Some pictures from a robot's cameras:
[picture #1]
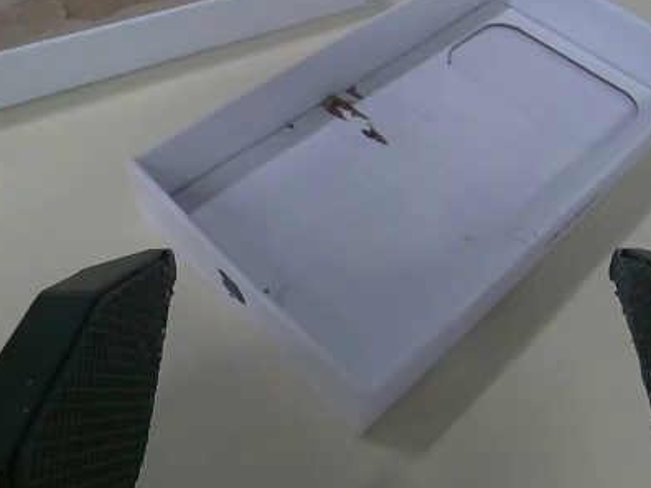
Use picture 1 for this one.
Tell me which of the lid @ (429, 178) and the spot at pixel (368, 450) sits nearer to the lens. the spot at pixel (368, 450)
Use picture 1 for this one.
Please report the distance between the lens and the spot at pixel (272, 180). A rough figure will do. approximately 0.21 metres
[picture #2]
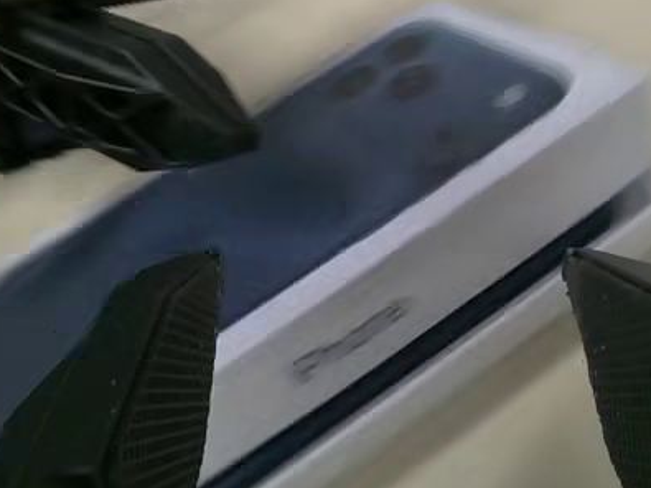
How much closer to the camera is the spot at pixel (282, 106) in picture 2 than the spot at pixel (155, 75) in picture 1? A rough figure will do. 0.05 metres
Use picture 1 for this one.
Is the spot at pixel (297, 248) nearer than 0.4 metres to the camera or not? yes
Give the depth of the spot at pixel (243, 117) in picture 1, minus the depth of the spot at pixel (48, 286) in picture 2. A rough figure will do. 0.04 metres
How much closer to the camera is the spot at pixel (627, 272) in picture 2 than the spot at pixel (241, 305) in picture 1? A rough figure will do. 0.09 metres
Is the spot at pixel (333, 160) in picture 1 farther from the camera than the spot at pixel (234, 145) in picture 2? yes
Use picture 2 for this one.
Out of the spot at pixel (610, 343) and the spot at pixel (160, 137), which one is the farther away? the spot at pixel (160, 137)
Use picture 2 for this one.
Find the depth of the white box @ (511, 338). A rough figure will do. approximately 0.15 metres
